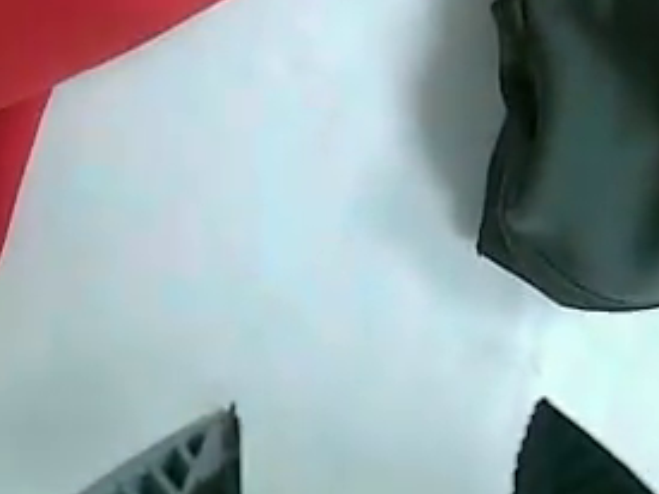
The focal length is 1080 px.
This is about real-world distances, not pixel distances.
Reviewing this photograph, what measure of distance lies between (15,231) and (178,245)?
3.4 cm

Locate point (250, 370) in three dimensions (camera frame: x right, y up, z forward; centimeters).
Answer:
(-1.7, -2.6, 22.7)

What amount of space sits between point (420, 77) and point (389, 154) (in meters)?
0.016

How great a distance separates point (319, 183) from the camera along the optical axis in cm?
21.4

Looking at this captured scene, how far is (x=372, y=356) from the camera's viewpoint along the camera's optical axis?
225mm

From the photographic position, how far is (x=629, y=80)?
0.186 m

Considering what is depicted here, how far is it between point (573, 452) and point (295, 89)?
0.109m

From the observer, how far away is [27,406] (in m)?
0.233

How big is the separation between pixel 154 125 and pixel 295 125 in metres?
0.028

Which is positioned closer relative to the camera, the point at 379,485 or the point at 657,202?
the point at 657,202

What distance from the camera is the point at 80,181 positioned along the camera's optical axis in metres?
0.216

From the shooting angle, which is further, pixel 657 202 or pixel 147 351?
pixel 147 351

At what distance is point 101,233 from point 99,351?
0.086 ft

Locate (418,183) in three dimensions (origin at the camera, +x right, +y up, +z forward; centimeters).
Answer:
(1.7, 1.2, 21.3)

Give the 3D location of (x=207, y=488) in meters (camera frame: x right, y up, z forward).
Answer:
(-0.013, -0.026, 0.116)

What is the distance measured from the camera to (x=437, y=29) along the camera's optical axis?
8.00 inches

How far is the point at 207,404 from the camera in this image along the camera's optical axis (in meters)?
0.230

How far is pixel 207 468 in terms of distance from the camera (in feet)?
0.388

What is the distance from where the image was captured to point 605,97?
7.38 inches

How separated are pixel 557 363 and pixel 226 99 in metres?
0.086

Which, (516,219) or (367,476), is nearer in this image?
(516,219)
